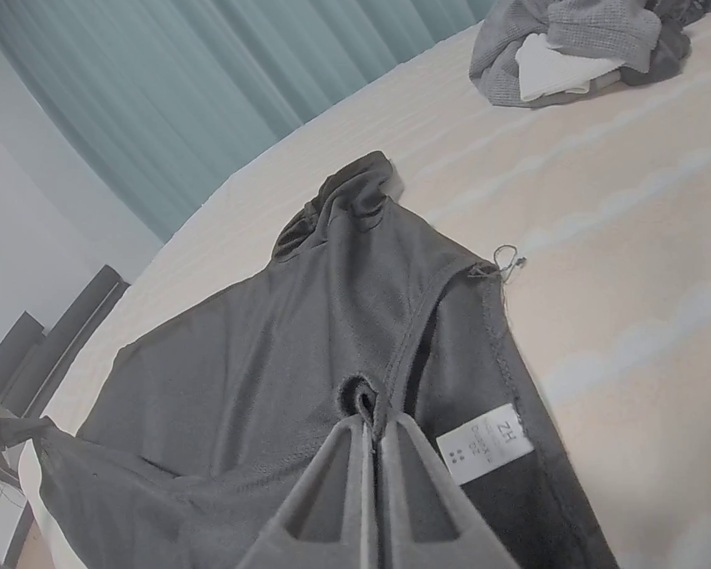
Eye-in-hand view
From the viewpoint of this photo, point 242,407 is twenty-one centimetres away.
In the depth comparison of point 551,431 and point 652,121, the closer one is point 551,431.
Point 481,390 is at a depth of thirteen centimetres.
